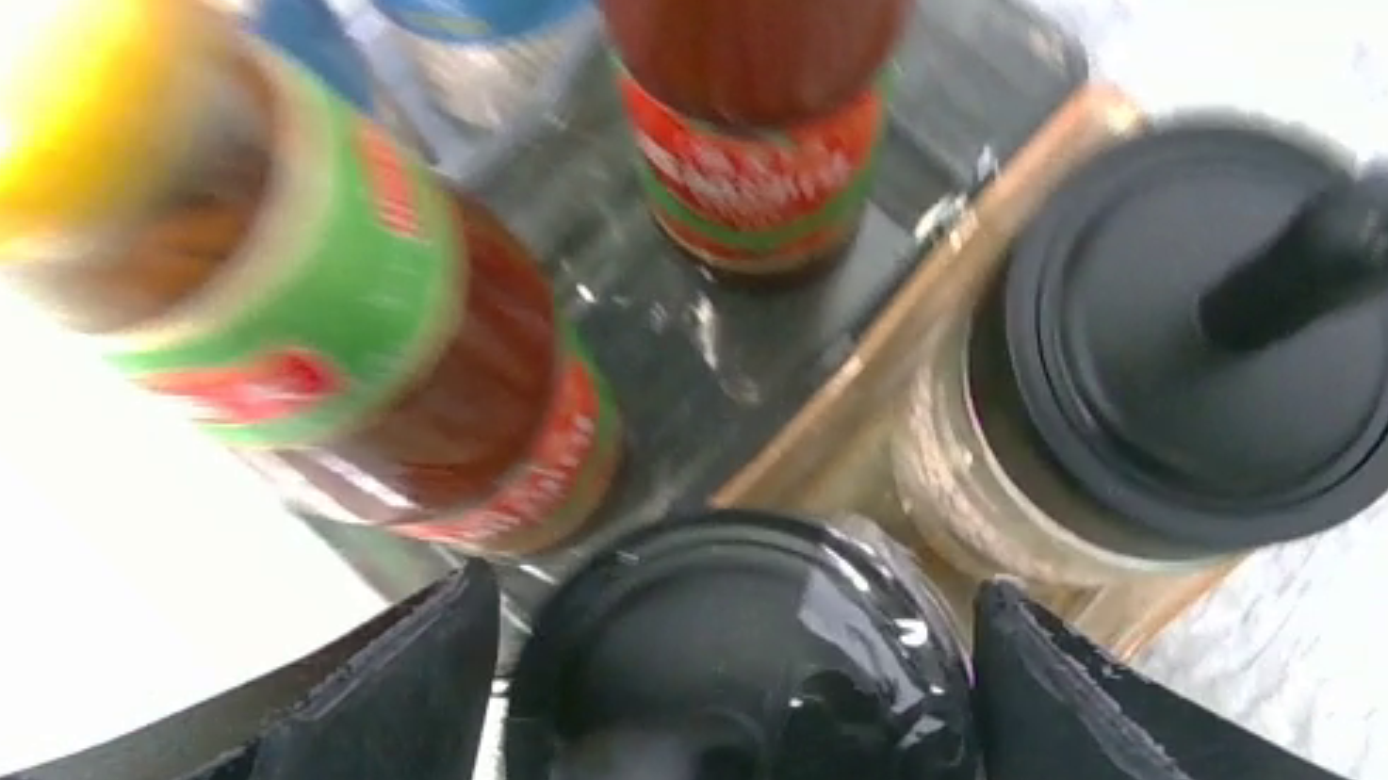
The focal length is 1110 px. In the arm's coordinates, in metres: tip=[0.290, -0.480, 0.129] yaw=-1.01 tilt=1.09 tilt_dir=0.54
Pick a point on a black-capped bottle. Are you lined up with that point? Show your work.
Black-capped bottle: at (739, 761)
Going straight down, the gripper lands at: (732, 602)
Error right in the image ~ 0.001 m
Error up in the image ~ -0.019 m
Image right, in the arm's axes = (cos(yaw), sin(yaw)) = (cos(-1.01), sin(-1.01)) = (0.532, -0.847)
Image up, in the arm's axes = (-sin(yaw), cos(yaw)) = (0.847, 0.532)
Move = error right * image right + error up * image up = 0.001 * (0.532, -0.847) + (-0.019) * (0.847, 0.532) = (-0.016, -0.011) m
Goal = tip + move = (0.290, -0.480) + (-0.016, -0.011) = (0.274, -0.491) m
Length of the move = sqrt((-0.016)**2 + (-0.011)**2) = 0.019 m
Lined up (within 0.02 m)? 0.019 < 0.02, so yes
